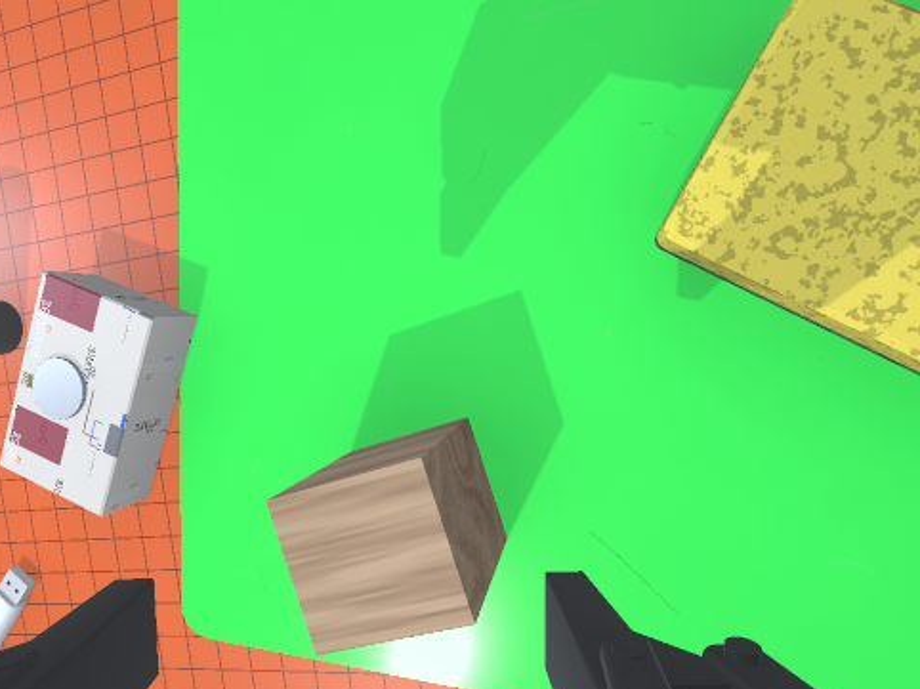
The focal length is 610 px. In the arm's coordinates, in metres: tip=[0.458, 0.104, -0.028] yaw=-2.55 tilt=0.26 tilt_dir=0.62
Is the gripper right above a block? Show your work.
Block: pixel (392, 539)
Where the gripper would land: (419, 534)
Offset right in the image ≈ -0.007 m
Offset up in the image ≈ -0.002 m
Image right, in the arm's axes = (cos(yaw), sin(yaw)) = (cos(-2.55), sin(-2.55)) = (-0.830, -0.558)
Image up, in the arm's axes = (-sin(yaw), cos(yaw)) = (0.558, -0.830)
Move = offset right × image right + offset up × image up = -0.007 × (-0.830, -0.558) + (-0.002) × (0.558, -0.830) = (0.005, 0.006) m
New position = tip + move = (0.458, 0.104) + (0.005, 0.006) = (0.463, 0.110) m
Length of the move = √(0.005² + 0.006²) = 0.008 m
Lined up (within 0.02 m)? 0.008 < 0.02, so yes
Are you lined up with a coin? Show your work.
Coin: pixel (60, 388)
Where the gripper would land: (419, 534)
Offset right in the image ≈ -0.147 m
Offset up in the image ≈ 0.032 m
Image right, in the arm's axes = (cos(yaw), sin(yaw)) = (cos(-2.55), sin(-2.55)) = (-0.830, -0.558)
Image up, in the arm's axes = (-sin(yaw), cos(yaw)) = (0.558, -0.830)
Move = offset right × image right + offset up × image up = -0.147 × (-0.830, -0.558) + 0.032 × (0.558, -0.830) = (0.140, 0.055) m
New position = tip + move = (0.458, 0.104) + (0.140, 0.055) = (0.598, 0.159) m
Length of the move = √(0.140² + 0.055²) = 0.150 m
Lined up (within 0.02 m)? 0.150 ≥ 0.02, so no
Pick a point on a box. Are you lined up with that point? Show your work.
Box: pixel (121, 390)
Where the gripper would land: (419, 534)
Offset right in the image ≈ -0.123 m
Offset up in the image ≈ 0.031 m
Image right, in the arm's axes = (cos(yaw), sin(yaw)) = (cos(-2.55), sin(-2.55)) = (-0.830, -0.558)
Image up, in the arm's axes = (-sin(yaw), cos(yaw)) = (0.558, -0.830)
Move = offset right × image right + offset up × image up = -0.123 × (-0.830, -0.558) + 0.031 × (0.558, -0.830) = (0.119, 0.043) m
New position = tip + move = (0.458, 0.104) + (0.119, 0.043) = (0.577, 0.147) m
Length of the move = √(0.119² + 0.043²) = 0.127 m
Lined up (within 0.02 m)? 0.127 ≥ 0.02, so no
